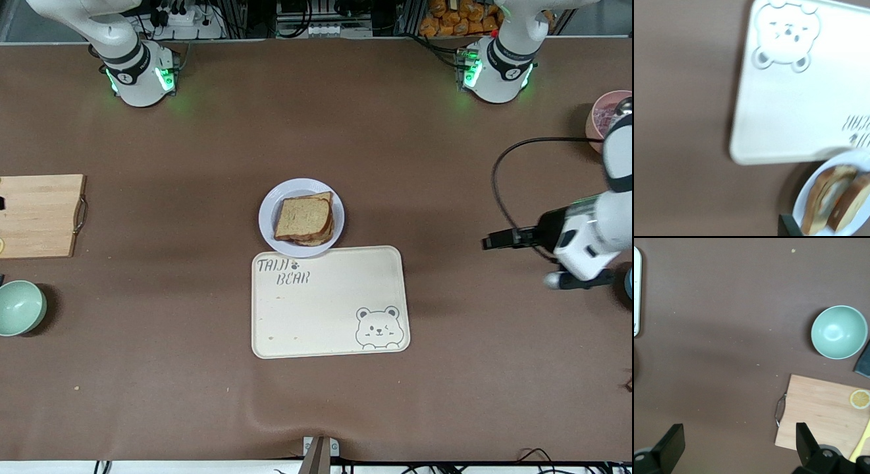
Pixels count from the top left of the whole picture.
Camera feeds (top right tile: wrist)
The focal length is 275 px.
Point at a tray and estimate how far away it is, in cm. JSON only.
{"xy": [826, 80], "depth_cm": 46.6}
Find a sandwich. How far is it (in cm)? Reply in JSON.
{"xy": [840, 201], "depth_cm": 50.6}
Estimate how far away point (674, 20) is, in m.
0.355
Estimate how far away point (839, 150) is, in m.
0.535
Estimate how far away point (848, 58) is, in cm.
46.6
